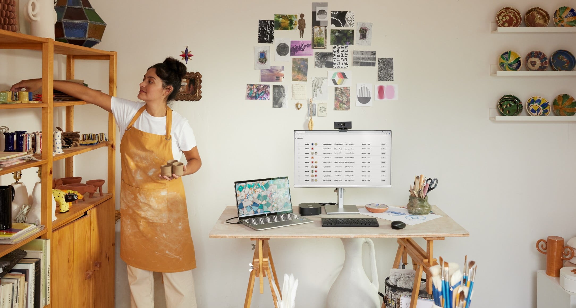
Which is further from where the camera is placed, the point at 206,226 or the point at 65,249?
the point at 206,226

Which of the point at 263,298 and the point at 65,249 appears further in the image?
the point at 263,298

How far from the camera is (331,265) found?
3051 millimetres

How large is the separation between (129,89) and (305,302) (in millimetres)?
1829

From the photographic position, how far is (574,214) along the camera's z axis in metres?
2.96

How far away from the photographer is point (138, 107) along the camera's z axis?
2512 millimetres

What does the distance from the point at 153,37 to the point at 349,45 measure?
1.26 metres

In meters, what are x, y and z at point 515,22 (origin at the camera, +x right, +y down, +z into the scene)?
(1.42, -0.82, 2.84)

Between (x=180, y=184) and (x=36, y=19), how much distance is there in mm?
1069

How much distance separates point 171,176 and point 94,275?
2.80 ft

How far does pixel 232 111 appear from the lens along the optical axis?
9.70 feet

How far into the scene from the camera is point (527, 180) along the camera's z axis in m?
2.97

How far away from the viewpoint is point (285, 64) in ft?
9.57

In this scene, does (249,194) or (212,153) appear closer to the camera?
(249,194)

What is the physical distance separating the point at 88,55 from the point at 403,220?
2.13 meters

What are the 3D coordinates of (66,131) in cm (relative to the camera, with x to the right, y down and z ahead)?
(-136, -14, 279)

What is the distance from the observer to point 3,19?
1898 millimetres

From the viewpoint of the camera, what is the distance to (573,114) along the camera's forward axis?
288cm

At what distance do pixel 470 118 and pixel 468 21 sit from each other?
622 millimetres

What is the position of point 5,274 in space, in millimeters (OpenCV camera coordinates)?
(-1172, 499, 1880)

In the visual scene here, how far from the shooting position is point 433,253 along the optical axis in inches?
120
